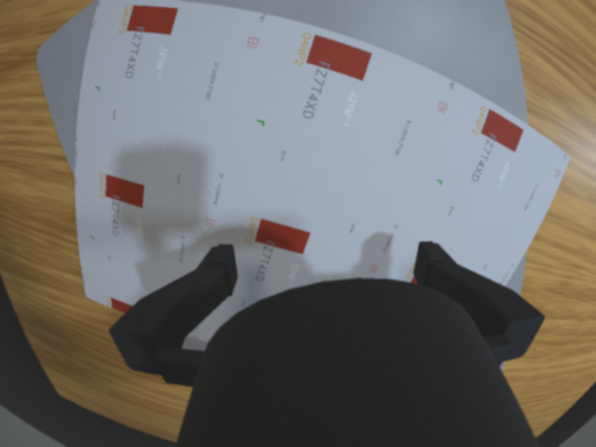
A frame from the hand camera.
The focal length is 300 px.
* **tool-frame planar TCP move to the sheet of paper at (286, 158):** 0.8 inches to the left, 1.5 inches up.
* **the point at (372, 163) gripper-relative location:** 0.9 inches to the right, 1.4 inches up, 1.3 inches forward.
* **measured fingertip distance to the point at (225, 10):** 5.0 inches.
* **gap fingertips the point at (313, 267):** 1.6 inches.
